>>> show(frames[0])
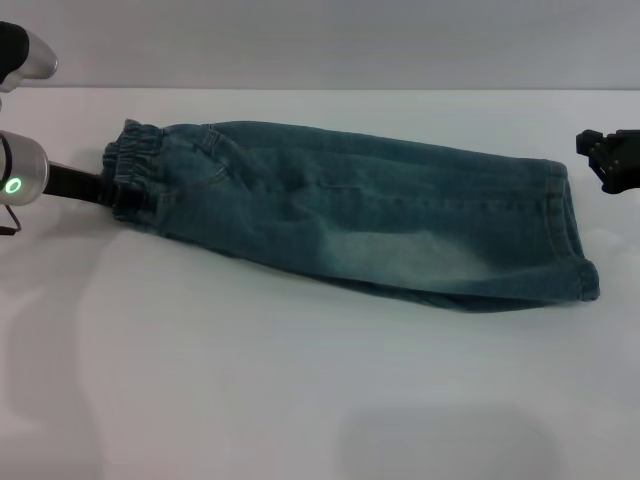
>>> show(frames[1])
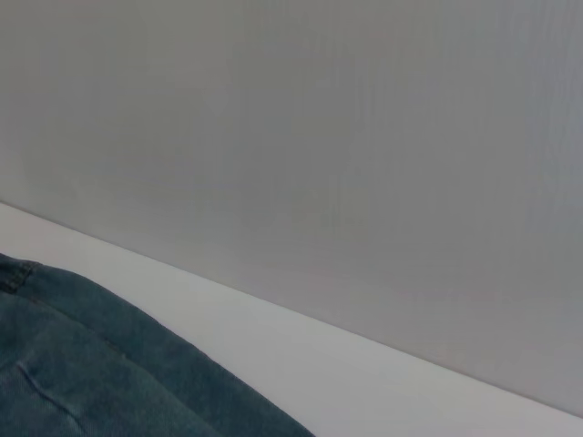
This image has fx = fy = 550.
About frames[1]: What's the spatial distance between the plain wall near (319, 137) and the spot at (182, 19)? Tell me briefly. 13.5cm
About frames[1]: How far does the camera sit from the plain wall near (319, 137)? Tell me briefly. Estimated at 38.4cm.
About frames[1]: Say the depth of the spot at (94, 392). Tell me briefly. Around 34.7cm.
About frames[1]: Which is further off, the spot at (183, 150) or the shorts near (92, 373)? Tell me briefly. The spot at (183, 150), it's more distant.
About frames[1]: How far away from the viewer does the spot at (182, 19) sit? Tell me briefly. Estimated at 40.7cm.
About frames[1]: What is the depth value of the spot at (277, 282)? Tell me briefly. Looks like 46.0cm.
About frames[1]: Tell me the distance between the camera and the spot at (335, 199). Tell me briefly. It's roughly 39.8cm from the lens.
